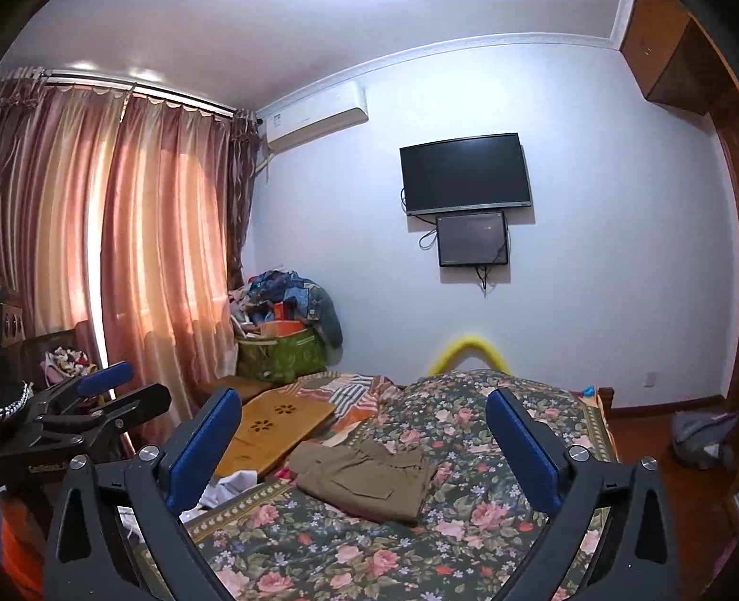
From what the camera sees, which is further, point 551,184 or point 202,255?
point 202,255

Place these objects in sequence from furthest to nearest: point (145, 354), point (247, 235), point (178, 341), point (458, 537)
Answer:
point (247, 235), point (178, 341), point (145, 354), point (458, 537)

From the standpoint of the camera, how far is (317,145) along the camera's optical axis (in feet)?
6.332

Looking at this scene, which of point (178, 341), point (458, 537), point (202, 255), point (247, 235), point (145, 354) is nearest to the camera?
point (458, 537)

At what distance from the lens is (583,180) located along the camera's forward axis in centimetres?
122.8

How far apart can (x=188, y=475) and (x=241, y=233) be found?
92.70 inches

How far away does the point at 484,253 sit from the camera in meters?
1.478

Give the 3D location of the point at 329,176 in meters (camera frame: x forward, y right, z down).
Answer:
(1.916, -0.273, -0.866)

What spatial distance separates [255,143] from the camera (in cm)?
211.9

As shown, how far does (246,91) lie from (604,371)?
3.159 metres

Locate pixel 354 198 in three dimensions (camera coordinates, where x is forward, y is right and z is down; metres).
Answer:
(1.856, -0.099, -0.671)

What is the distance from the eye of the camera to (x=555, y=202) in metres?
1.329

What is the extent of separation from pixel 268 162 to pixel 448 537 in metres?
2.553

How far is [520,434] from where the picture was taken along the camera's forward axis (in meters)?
0.090

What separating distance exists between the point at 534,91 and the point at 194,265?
243.4 cm

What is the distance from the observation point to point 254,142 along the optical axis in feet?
6.921

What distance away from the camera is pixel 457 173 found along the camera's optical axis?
58.15 inches

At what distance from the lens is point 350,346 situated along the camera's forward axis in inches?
78.13

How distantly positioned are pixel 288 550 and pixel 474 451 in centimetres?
45.6

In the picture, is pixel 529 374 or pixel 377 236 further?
pixel 377 236

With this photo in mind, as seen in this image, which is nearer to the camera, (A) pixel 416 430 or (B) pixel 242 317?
(A) pixel 416 430

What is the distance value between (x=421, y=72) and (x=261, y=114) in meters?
1.422

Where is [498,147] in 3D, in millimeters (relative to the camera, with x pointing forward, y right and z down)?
(1354, 716, -850)
